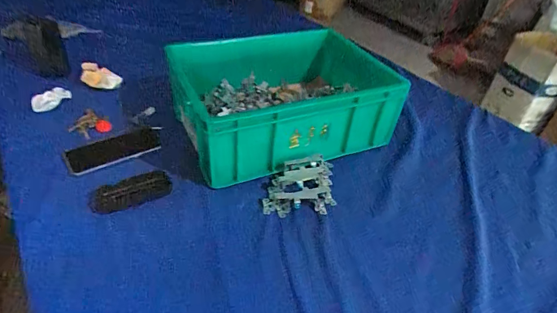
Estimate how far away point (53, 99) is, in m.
0.747
